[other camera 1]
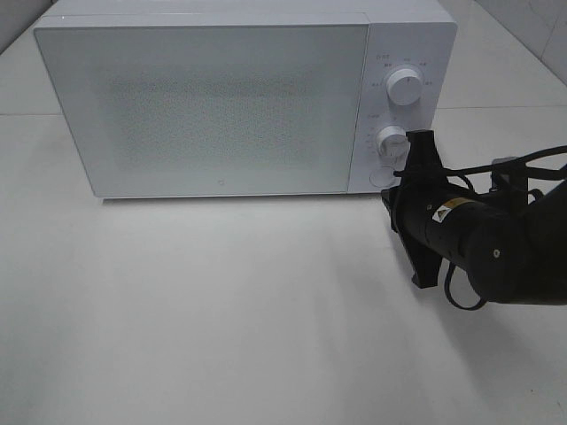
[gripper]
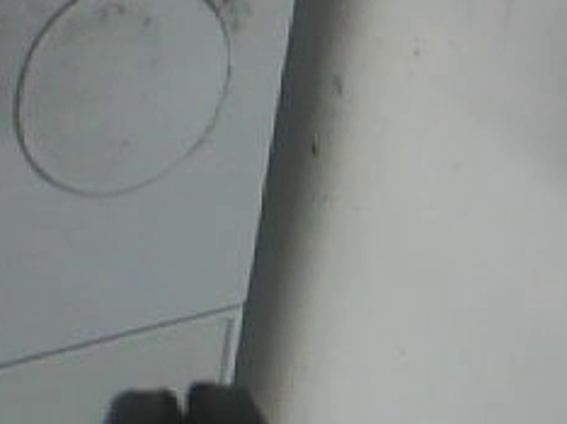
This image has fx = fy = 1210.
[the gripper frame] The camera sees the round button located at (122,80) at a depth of 7.0 in.
